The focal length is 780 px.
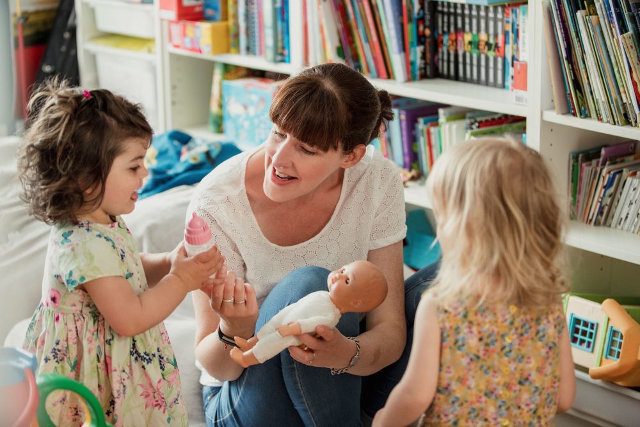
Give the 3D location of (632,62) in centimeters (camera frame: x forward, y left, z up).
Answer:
(172, -69, 33)

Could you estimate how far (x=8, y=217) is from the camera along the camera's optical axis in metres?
2.24

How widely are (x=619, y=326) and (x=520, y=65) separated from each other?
68cm

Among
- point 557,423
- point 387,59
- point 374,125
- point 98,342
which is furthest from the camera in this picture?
point 387,59

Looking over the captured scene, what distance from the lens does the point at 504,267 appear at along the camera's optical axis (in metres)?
1.04

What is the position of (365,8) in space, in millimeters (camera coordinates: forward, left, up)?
(2287, -132, 599)

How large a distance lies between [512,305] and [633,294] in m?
1.26

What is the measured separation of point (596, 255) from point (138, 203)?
4.23ft

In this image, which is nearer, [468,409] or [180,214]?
[468,409]

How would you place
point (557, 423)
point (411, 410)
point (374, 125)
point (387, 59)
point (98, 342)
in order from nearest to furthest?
1. point (411, 410)
2. point (98, 342)
3. point (374, 125)
4. point (557, 423)
5. point (387, 59)

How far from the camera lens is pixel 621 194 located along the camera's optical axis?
1.93m

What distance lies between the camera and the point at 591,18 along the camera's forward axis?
5.79 ft

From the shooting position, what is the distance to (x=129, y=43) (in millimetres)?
3131

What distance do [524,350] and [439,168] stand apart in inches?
10.9

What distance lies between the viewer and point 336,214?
1627 millimetres

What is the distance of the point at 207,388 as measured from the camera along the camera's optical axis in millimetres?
1616

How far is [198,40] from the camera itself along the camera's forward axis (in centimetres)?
273

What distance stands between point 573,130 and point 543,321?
3.39 feet

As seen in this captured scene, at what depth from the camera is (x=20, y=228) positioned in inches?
88.7

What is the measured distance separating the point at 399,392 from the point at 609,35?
1062 mm

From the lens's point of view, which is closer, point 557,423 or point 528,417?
point 528,417

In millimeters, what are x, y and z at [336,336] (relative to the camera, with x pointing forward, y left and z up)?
(1298, -27, -204)

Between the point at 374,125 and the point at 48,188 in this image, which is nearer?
the point at 48,188
